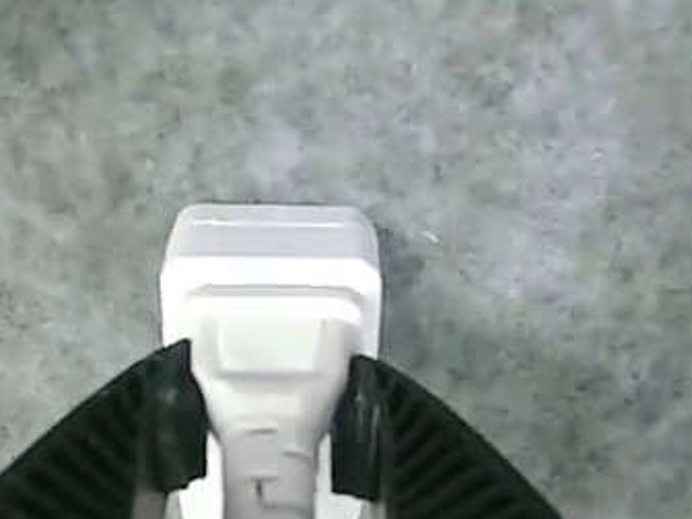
What's the depth of the white socket at (272, 246) in this frame, in inches? -> It's 5 inches away.
how about the spot at pixel (375, 38), is it farther than 2.4 inches from the camera -> yep
How far off is the spot at pixel (485, 262) from whoever took this picture, in inches? -> 6 inches.
